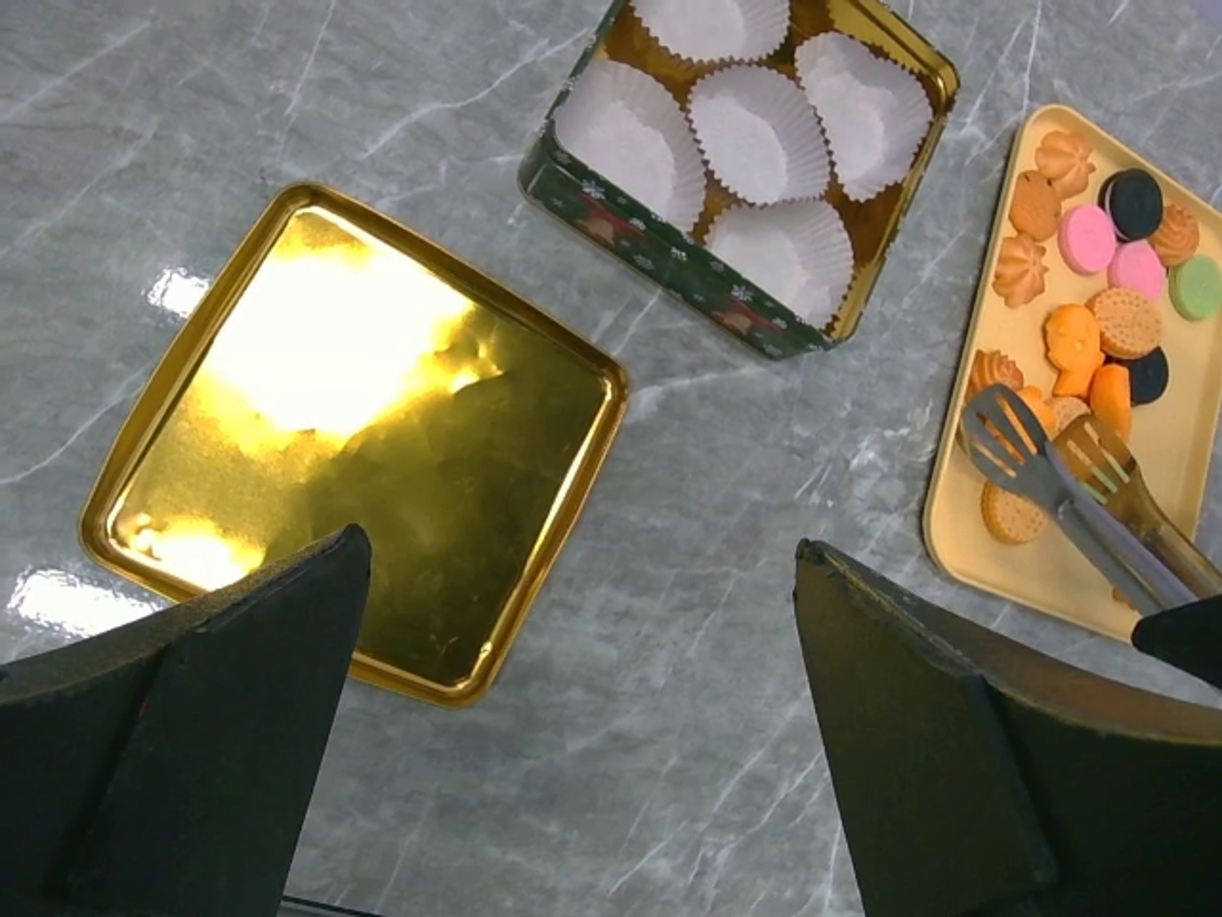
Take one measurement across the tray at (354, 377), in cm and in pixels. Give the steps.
True size ≈ 18.2 cm
Opposite edges: (168, 351), (557, 551)
Size in pixels = √((557 − 168)² + (551 − 351)²) = 437 px
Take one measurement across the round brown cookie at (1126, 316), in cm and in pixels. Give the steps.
True size ≈ 4.5 cm
Opposite edges: (1118, 288), (1139, 356)
Size in pixels = √((1139 − 1118)² + (356 − 288)²) = 71 px
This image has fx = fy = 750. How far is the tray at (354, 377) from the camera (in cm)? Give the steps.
Depth = focal length × true size ÷ size in pixels = 750 × 18.2 ÷ 437 = 31.2 cm
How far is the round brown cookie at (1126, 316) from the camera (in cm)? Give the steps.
Depth = focal length × true size ÷ size in pixels = 750 × 4.5 ÷ 71 = 47.5 cm
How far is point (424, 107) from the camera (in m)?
0.339
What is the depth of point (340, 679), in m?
0.136
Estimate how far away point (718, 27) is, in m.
0.374
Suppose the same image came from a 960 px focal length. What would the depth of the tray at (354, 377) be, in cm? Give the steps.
Depth = focal length × true size ÷ size in pixels = 960 × 18.2 ÷ 437 = 40.0 cm
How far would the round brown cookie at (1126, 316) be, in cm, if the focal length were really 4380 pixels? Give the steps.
Depth = focal length × true size ÷ size in pixels = 4380 × 4.5 ÷ 71 = 277.6 cm
